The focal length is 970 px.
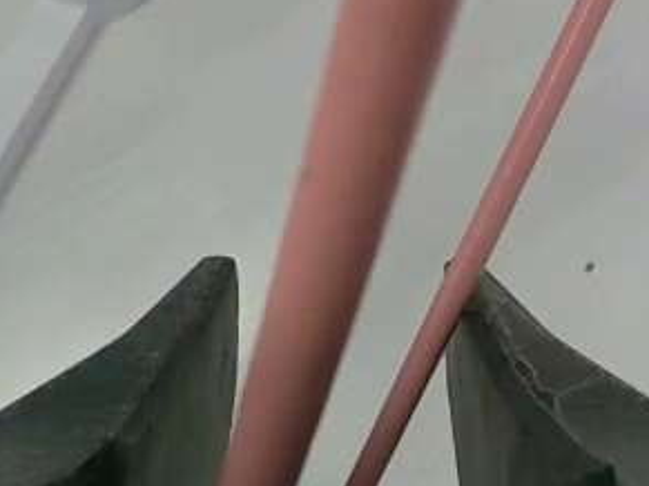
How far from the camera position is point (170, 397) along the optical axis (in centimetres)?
9.3

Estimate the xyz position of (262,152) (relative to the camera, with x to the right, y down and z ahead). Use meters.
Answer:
(-0.031, -0.046, 0.483)

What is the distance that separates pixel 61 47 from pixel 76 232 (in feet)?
0.309

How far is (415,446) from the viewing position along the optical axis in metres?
0.445

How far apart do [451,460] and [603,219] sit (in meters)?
0.135

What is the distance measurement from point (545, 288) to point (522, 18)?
141 millimetres

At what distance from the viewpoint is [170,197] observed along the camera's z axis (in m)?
0.481

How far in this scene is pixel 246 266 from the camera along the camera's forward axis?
0.469m

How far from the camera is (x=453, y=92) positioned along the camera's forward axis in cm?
48.3

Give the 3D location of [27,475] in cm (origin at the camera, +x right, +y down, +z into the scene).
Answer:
(-2.1, 1.6, 7.0)

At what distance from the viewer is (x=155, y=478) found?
0.085m

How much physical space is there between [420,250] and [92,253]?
160 millimetres

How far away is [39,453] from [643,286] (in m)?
0.413

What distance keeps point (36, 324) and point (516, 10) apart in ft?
0.942

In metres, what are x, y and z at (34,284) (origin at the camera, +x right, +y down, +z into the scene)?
(-0.141, 0.019, 0.477)

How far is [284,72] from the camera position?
49.3 centimetres

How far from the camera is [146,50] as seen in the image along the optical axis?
501 millimetres

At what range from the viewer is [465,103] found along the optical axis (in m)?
0.481
